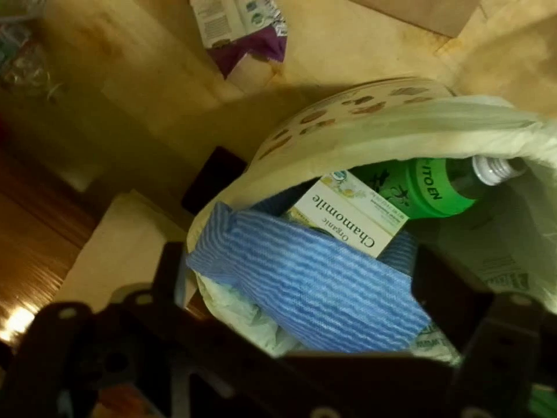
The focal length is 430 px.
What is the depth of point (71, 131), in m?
0.572
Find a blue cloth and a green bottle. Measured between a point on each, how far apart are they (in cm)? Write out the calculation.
Blue cloth: at (307, 278), depth ≈ 31.0 cm
Green bottle: at (434, 189), depth ≈ 33.0 cm
Difference in the image plane ≈ 12.3 cm
Depth difference = 33.0 − 31.0 = 2.0 cm
Straight-line distance = √(difference in the image plane² + depth difference²) = √(12.3² + 2.0²) = 12.5 cm
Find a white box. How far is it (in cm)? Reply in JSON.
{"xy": [347, 214], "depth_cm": 36.0}
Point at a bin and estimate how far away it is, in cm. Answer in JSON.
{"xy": [364, 137], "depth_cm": 28.0}
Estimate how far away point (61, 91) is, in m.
0.540
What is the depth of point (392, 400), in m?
0.083
